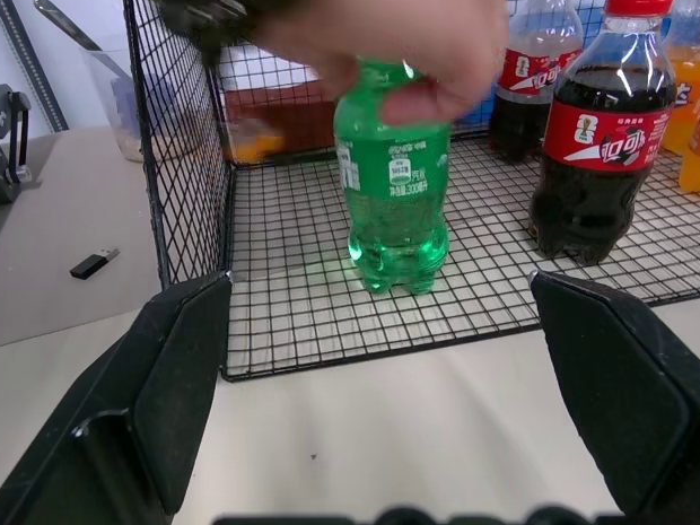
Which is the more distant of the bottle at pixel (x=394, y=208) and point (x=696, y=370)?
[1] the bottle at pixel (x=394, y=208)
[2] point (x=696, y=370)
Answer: 1
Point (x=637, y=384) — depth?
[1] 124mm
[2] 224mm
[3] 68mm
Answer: 3
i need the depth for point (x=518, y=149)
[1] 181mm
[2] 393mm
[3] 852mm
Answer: 2
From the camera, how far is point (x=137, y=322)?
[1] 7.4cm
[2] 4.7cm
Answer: 1
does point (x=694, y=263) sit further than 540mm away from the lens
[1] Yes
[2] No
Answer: 2
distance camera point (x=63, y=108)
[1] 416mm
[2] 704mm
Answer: 2
